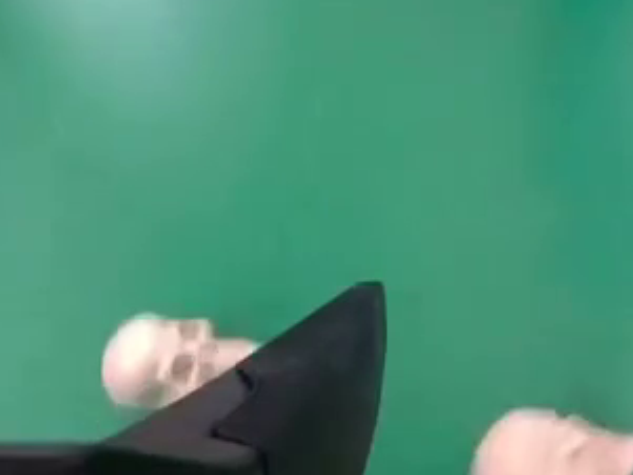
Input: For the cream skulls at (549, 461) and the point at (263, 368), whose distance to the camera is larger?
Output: That's the cream skulls at (549, 461).
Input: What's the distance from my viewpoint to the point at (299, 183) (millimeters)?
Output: About 191 mm.
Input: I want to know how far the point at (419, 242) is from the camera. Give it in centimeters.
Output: Estimated at 17.2 cm.
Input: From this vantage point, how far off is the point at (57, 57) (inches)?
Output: 9.5 in.
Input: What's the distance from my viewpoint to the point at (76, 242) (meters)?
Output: Estimated at 0.199 m.
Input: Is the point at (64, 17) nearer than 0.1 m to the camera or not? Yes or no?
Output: no
